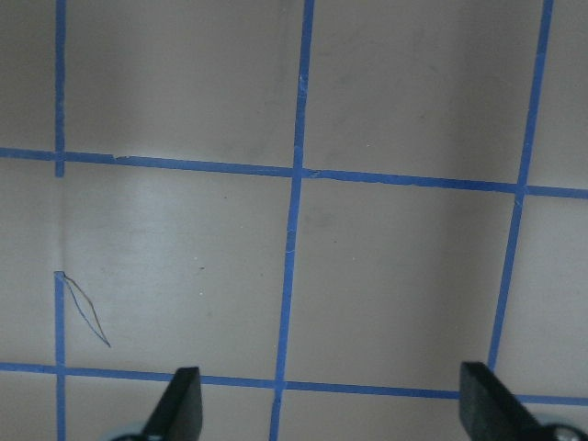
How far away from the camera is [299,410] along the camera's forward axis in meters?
0.489

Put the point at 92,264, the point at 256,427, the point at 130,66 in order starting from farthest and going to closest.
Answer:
the point at 256,427 → the point at 92,264 → the point at 130,66

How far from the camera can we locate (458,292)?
47.0 cm

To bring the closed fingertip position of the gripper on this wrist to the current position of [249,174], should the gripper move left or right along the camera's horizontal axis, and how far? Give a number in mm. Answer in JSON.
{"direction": "left", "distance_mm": 63}

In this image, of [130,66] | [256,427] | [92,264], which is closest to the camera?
[130,66]

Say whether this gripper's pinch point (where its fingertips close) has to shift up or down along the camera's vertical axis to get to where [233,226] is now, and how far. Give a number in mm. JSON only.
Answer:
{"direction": "up", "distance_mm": 51}

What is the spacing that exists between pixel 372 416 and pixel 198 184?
33.0cm

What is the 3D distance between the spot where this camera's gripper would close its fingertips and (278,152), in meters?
0.312

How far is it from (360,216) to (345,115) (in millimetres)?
107

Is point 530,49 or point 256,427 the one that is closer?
point 530,49

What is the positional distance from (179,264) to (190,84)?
0.188 metres

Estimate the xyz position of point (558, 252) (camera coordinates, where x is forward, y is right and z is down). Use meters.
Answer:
(0.465, 0.284, 0.038)

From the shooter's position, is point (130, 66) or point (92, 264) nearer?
point (130, 66)

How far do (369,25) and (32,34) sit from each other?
1.102ft

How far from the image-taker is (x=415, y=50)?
0.429m

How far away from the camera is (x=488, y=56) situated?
431 millimetres

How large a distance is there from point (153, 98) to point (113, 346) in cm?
27.5

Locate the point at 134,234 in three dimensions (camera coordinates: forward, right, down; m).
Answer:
(0.453, -0.176, 0.018)

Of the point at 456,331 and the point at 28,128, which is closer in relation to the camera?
the point at 28,128

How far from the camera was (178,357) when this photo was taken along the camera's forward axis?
0.476 metres

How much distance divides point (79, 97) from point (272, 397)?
0.384 meters

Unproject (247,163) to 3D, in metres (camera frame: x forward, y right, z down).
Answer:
(0.444, -0.054, -0.056)

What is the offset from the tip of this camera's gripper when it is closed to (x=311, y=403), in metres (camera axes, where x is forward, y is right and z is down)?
(0.329, 0.003, 0.154)

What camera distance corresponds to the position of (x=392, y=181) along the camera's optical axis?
449 mm

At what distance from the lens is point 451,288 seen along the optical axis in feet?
1.539

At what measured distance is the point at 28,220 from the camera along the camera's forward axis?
0.448 meters

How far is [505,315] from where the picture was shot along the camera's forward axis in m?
0.475
